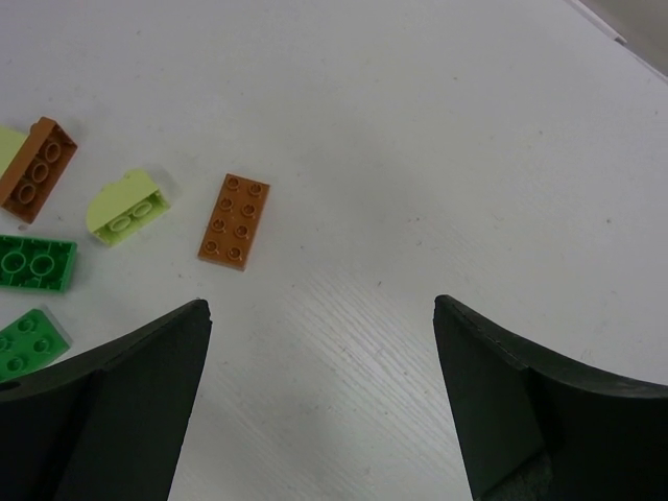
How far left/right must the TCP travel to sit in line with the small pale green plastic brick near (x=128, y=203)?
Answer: About 122 mm left.
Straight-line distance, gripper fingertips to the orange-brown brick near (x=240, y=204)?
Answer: I estimate 158 mm.
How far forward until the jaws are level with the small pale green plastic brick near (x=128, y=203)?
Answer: About 105 mm, forward only.
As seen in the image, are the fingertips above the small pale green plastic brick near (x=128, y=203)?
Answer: No.
